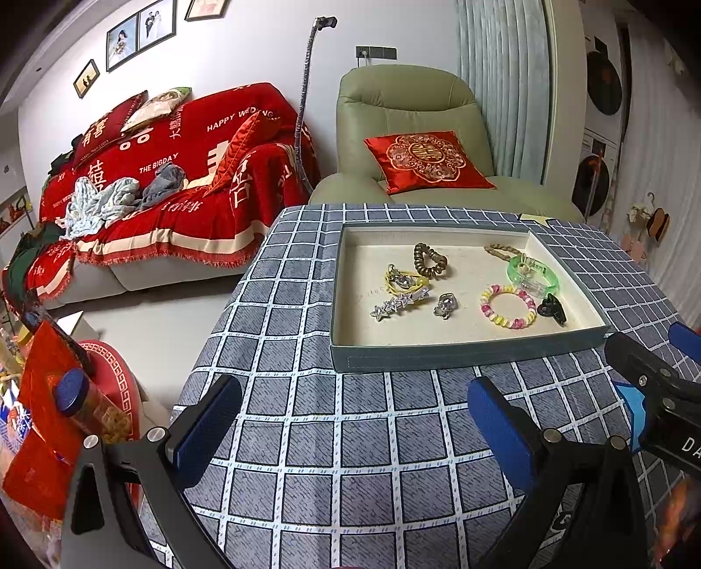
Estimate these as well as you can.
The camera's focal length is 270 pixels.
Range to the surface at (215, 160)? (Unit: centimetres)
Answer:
approx. 119.4 centimetres
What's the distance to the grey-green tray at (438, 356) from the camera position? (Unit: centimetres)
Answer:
approx. 20.0 centimetres
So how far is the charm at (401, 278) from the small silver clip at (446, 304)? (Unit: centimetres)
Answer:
approx. 5.9 centimetres
